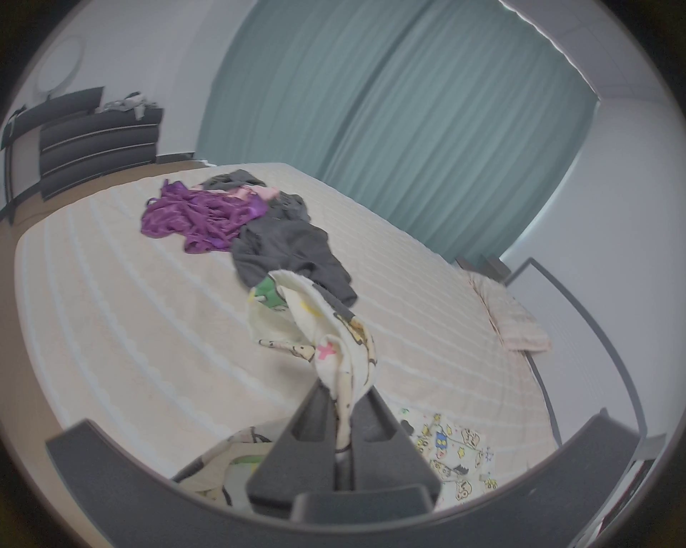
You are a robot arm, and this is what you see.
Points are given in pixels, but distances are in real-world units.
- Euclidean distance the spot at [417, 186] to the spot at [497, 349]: 122.5 cm
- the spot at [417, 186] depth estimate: 130.2 cm
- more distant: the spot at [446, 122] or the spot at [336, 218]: the spot at [446, 122]
